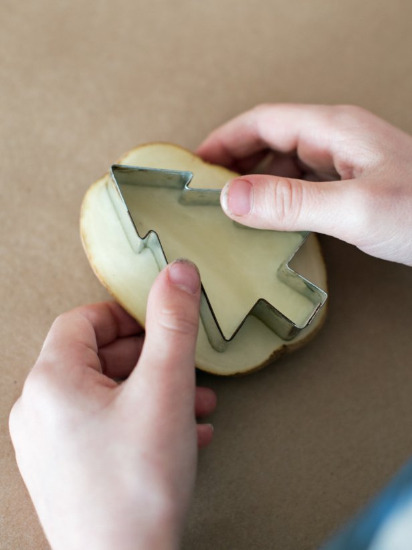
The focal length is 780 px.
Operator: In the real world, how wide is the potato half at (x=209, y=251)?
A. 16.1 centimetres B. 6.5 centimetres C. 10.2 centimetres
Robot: B. 6.5 centimetres
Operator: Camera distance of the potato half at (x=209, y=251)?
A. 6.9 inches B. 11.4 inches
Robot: B. 11.4 inches
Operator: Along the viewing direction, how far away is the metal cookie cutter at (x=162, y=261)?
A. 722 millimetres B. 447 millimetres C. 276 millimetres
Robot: C. 276 millimetres
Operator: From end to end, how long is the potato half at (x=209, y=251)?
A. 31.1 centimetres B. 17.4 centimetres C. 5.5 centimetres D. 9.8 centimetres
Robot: D. 9.8 centimetres
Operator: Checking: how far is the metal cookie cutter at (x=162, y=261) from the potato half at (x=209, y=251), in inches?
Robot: 0.9 inches
